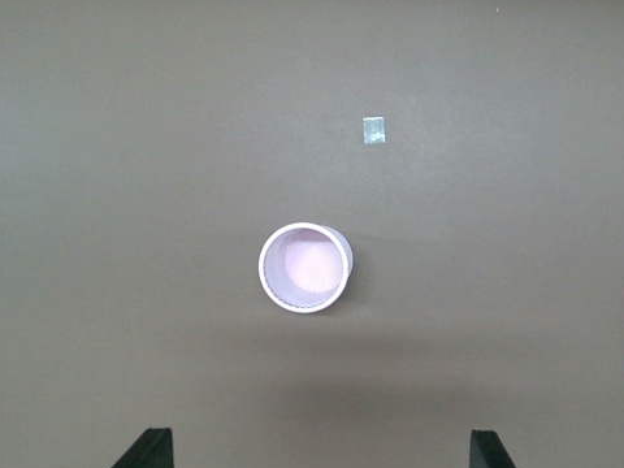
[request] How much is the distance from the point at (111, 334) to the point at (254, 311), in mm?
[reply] approx. 182 mm
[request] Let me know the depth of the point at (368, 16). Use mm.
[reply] approx. 559 mm
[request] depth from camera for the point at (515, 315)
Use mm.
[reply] approx. 556 mm
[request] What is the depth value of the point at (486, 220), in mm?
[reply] approx. 553 mm
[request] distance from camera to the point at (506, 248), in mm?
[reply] approx. 552 mm
